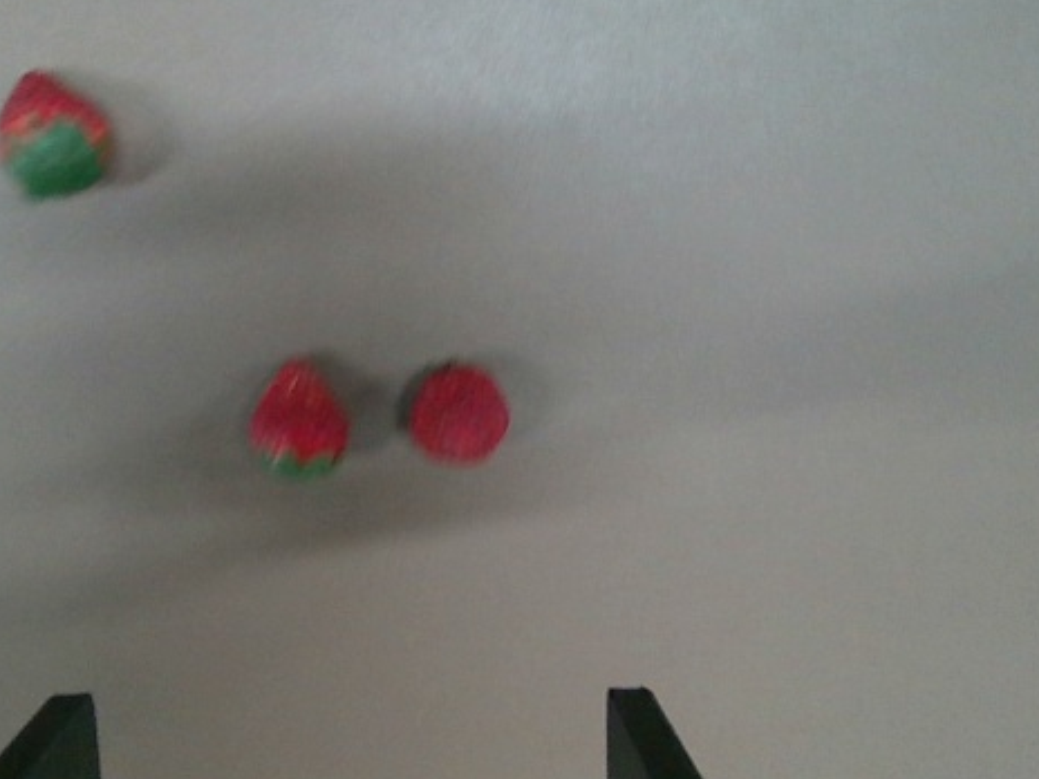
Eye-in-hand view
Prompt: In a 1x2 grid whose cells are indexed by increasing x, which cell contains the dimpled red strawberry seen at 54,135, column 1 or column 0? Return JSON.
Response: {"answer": "column 0"}

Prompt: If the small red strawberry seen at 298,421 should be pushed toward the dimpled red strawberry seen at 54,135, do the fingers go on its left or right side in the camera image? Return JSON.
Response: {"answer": "right"}

